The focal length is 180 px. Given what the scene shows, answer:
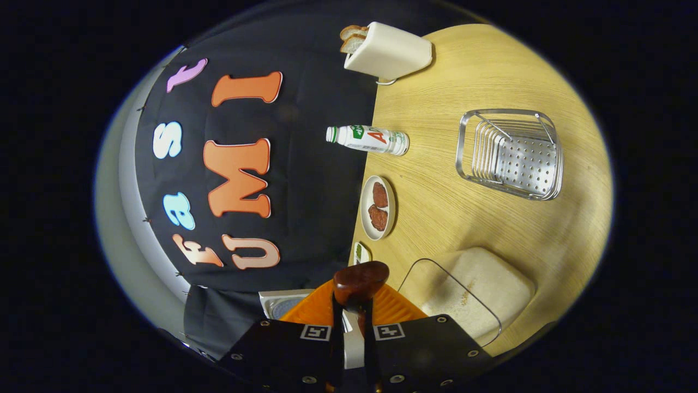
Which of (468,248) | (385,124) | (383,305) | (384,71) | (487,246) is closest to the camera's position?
(383,305)

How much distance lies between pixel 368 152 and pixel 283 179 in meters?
0.35

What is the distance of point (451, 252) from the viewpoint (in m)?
0.25

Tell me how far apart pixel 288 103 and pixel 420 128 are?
472mm

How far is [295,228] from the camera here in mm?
798

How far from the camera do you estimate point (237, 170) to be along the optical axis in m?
0.58

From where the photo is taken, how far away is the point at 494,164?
0.17 m

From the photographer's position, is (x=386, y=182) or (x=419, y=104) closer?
(x=419, y=104)

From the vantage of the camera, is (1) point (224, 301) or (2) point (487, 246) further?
(1) point (224, 301)

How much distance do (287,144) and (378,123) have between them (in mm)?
341

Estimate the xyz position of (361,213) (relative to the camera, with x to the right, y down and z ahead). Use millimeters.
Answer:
(37, 51, 609)

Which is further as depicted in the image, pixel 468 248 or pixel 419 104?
pixel 419 104

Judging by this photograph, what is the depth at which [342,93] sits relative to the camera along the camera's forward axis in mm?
542

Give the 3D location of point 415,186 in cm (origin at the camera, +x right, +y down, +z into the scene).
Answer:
(14.3, -3.6, 36.9)

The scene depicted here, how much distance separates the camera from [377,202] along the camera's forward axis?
1.714 ft

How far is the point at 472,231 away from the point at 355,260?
1.869 feet

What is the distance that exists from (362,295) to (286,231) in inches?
30.68

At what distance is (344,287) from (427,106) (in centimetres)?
39.2

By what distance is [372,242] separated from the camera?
0.59 meters

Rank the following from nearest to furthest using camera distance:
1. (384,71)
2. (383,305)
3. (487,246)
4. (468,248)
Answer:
(383,305)
(487,246)
(468,248)
(384,71)

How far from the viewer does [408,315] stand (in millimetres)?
78

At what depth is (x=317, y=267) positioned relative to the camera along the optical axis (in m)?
0.99

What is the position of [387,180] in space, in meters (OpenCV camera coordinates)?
(0.106, -0.066, 0.491)
